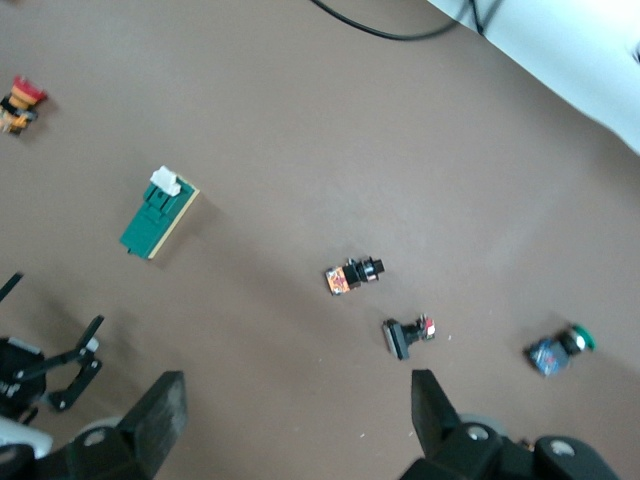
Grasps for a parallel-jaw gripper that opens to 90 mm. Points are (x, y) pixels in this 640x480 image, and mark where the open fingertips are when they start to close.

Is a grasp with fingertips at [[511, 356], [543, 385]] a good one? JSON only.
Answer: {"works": false, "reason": "slips"}

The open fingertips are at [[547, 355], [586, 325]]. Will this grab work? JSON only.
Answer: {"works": false, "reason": "finger_hits_object"}

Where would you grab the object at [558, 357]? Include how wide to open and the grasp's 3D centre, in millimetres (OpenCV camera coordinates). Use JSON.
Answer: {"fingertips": [[551, 322], [575, 364]], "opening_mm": 65, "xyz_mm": [327, 138, 522]}

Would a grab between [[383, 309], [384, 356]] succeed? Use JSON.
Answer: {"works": false, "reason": "slips"}

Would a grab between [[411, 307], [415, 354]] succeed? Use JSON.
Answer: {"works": true}

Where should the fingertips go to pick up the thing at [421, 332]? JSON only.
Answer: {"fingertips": [[396, 309], [405, 362]]}

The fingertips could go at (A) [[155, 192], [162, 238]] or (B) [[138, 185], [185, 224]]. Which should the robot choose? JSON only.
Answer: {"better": "B", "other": "too_narrow"}

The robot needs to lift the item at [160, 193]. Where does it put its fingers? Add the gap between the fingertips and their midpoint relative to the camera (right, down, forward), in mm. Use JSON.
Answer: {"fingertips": [[140, 201], [177, 229]], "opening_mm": 66, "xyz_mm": [-228, -37, 537]}

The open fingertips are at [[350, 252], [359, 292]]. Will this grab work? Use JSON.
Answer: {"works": true}

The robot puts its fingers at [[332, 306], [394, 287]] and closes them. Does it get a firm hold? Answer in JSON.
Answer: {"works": false, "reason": "misses"}

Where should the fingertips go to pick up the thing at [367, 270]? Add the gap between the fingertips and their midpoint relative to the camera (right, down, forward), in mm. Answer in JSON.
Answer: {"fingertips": [[348, 252], [362, 291]], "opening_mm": 57, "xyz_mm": [45, 42, 533]}

